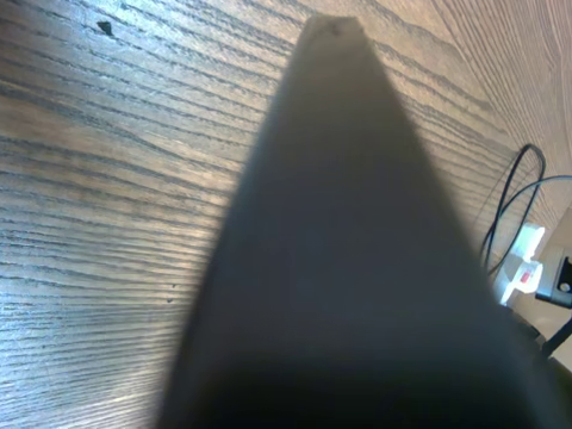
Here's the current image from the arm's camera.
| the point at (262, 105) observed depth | 17 cm |
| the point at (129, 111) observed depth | 13 cm |
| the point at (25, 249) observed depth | 13 cm |
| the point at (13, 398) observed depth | 15 cm |
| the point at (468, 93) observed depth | 29 cm |
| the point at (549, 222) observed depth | 81 cm |
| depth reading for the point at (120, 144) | 13 cm |
